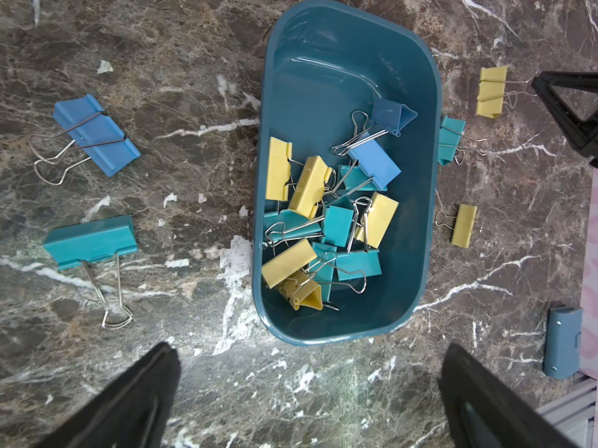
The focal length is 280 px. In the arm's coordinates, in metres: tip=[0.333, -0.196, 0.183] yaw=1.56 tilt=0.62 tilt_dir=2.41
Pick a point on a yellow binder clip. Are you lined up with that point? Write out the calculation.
Yellow binder clip: at (309, 191)
Spot straight below the gripper: (228, 259)
Error right in the image ≈ 0.067 m
Error up in the image ≈ 0.057 m
Image right, in the arm's axes = (cos(yaw), sin(yaw)) = (cos(1.56), sin(1.56)) = (0.011, 1.000)
Image up, in the arm's axes = (-sin(yaw), cos(yaw)) = (-1.000, 0.011)
Move = error right × image right + error up × image up = 0.067 × (0.011, 1.000) + 0.057 × (-1.000, 0.011) = (-0.056, 0.068) m
Goal = tip + move = (0.333, -0.196) + (-0.056, 0.068) = (0.277, -0.128) m
Distance to move = √((-0.056)² + 0.068²) = 0.088 m
Lined up (within 0.02 m)? 0.088 ≥ 0.02, so no
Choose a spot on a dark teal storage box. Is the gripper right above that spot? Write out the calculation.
Dark teal storage box: at (342, 57)
Spot straight below the gripper: (228, 259)
Error right in the image ≈ 0.103 m
Error up in the image ≈ 0.177 m
Image right, in the arm's axes = (cos(yaw), sin(yaw)) = (cos(1.56), sin(1.56)) = (0.011, 1.000)
Image up, in the arm's axes = (-sin(yaw), cos(yaw)) = (-1.000, 0.011)
Move = error right × image right + error up × image up = 0.103 × (0.011, 1.000) + 0.177 × (-1.000, 0.011) = (-0.176, 0.105) m
Goal = tip + move = (0.333, -0.196) + (-0.176, 0.105) = (0.157, -0.091) m
Distance to move = √((-0.176)² + 0.105²) = 0.205 m
Lined up (within 0.02 m)? 0.205 ≥ 0.02, so no
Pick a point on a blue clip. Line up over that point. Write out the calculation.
Blue clip: at (391, 115)
Spot straight below the gripper: (228, 259)
Error right in the image ≈ 0.147 m
Error up in the image ≈ 0.126 m
Image right, in the arm's axes = (cos(yaw), sin(yaw)) = (cos(1.56), sin(1.56)) = (0.011, 1.000)
Image up, in the arm's axes = (-sin(yaw), cos(yaw)) = (-1.000, 0.011)
Move = error right × image right + error up × image up = 0.147 × (0.011, 1.000) + 0.126 × (-1.000, 0.011) = (-0.124, 0.148) m
Goal = tip + move = (0.333, -0.196) + (-0.124, 0.148) = (0.209, -0.048) m
Distance to move = √((-0.124)² + 0.148²) = 0.193 m
Lined up already (within 0.02 m)? 0.193 ≥ 0.02, so no
